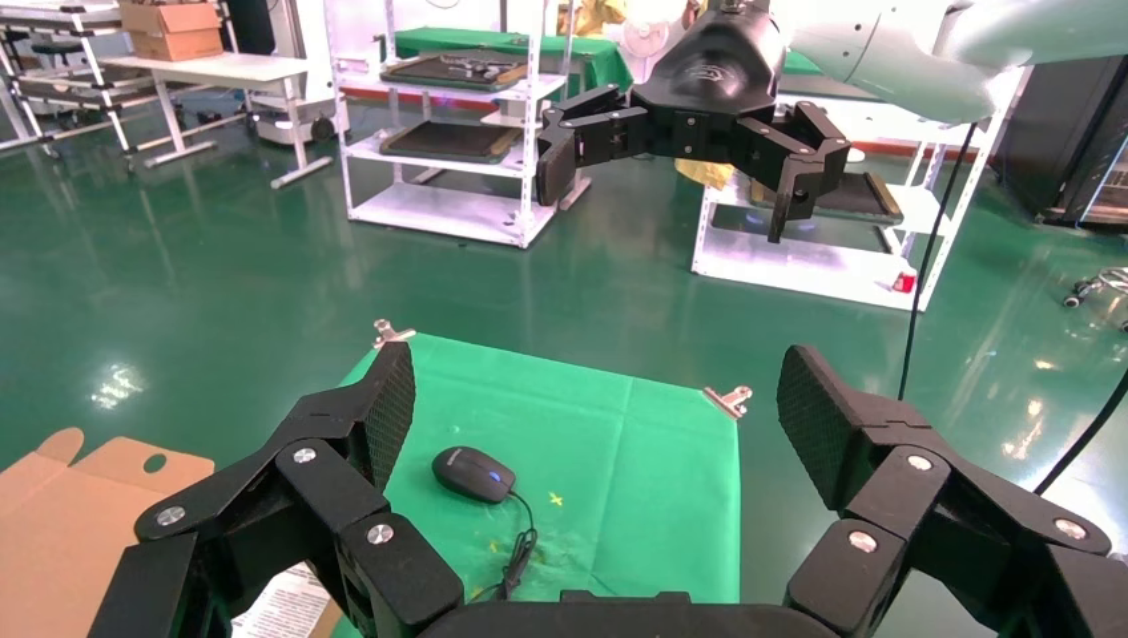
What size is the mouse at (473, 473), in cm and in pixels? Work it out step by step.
Physical size ≈ 9.9 cm
Endpoints: (435, 458), (510, 488)
Size in pixels = sqrt((510 - 435)^2 + (488 - 458)^2) = 81 px
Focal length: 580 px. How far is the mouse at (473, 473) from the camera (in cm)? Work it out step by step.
Depth = focal length * physical size / size in pixels = 580 * 9.9 / 81 = 70.9 cm
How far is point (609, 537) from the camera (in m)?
0.672
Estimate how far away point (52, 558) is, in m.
0.592
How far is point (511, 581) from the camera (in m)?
0.604
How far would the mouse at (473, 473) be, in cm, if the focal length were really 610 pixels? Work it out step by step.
Depth = focal length * physical size / size in pixels = 610 * 9.9 / 81 = 74.6 cm
